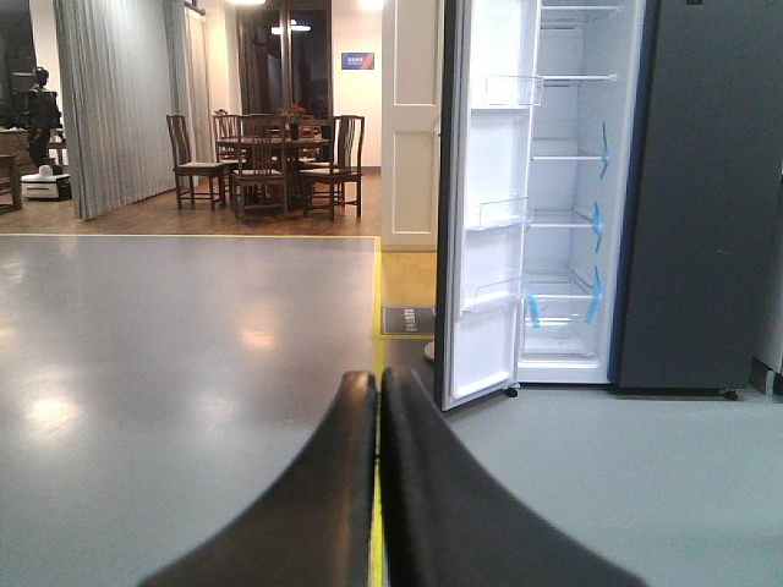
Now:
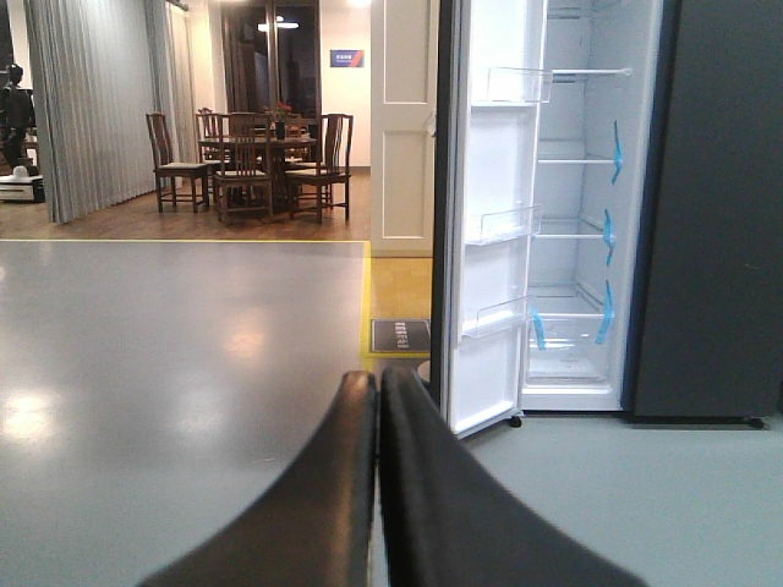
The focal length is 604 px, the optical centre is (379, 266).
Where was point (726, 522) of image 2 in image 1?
[693, 473]
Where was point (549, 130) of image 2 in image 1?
[545, 130]
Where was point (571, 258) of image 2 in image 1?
[566, 247]
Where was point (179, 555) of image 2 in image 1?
[218, 494]
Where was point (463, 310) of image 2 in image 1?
[463, 287]
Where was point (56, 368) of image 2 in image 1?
[97, 346]
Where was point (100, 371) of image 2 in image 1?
[137, 348]
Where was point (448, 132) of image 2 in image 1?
[451, 132]
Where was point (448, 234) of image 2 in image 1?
[451, 222]
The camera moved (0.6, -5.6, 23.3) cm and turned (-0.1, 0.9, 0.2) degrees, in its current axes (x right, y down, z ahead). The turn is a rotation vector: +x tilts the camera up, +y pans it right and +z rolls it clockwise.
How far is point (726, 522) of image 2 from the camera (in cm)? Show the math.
Match in image 1: (693, 473)
Lens distortion: small
Corrected for the turn = (693, 473) rotated by (0.1, -0.9, -0.2) degrees = (682, 469)
Shift in y = 469 − 522 = -53 px
Pixels from centre = 469 − 266 = 203 px
Depth = (focal length × move down − pixels from centre × move ahead) / shift = (604 × (-5.6) − 203 × 23.3) / (-53) = (-3382.4 − 4729.9) / (-53) = -8112.3 / (-53) = 153.1 cm
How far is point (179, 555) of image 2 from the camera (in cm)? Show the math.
Match in image 1: (218, 494)
Lens distortion: small
Corrected for the turn = (218, 494) rotated by (0.1, -0.9, -0.2) degrees = (209, 494)
Shift in y = 494 − 555 = -61 px
Pixels from centre = 494 − 266 = 228 px
Depth = (focal length × move down − pixels from centre × move ahead) / shift = (604 × (-5.6) − 228 × 23.3) / (-61) = (-3382.4 − 5312.4) / (-61) = -8694.8 / (-61) = 142.5 cm
